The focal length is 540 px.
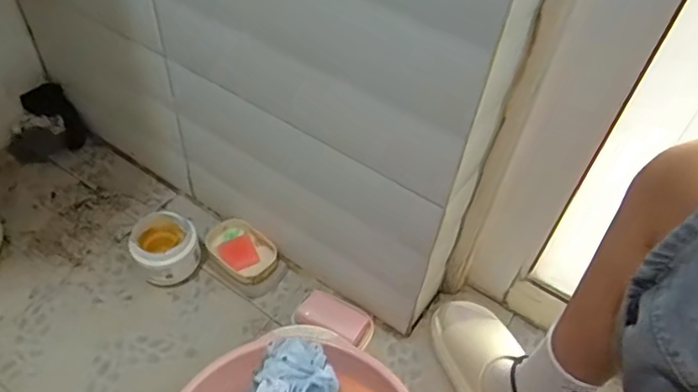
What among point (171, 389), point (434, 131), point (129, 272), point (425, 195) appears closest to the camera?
point (434, 131)

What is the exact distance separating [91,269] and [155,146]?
0.768ft

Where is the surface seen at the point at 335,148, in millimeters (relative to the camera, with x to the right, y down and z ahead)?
(-16, -59, 667)

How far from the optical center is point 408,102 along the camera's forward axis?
0.568 meters

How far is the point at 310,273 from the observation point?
0.894 metres

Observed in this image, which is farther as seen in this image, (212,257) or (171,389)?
(212,257)

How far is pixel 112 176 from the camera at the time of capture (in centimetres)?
103.0

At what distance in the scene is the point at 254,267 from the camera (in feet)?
2.875

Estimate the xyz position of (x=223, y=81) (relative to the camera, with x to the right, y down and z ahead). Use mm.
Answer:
(-170, -155, 726)

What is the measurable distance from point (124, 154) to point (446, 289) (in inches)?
26.69

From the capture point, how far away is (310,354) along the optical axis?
1.397 ft

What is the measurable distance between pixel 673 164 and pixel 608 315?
19.9cm

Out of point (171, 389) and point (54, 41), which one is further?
point (54, 41)

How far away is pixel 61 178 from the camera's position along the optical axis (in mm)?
1024

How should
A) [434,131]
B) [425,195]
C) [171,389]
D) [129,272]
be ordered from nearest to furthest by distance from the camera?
[434,131] → [425,195] → [171,389] → [129,272]

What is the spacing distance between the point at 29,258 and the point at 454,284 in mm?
703

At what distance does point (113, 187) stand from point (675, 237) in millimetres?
918

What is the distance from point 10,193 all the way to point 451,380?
841 mm

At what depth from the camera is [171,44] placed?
74.7 cm

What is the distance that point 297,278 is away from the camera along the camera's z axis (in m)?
0.893

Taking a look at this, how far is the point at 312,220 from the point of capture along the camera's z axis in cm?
81.0

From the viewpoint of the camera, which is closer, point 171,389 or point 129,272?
point 171,389

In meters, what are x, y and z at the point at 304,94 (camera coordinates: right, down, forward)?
(-0.052, -0.119, 0.633)
